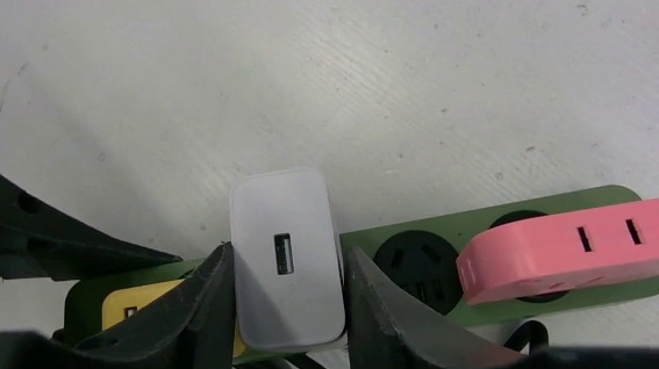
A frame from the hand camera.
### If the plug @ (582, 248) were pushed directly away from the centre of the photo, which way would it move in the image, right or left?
right

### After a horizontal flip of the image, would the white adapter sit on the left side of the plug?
no

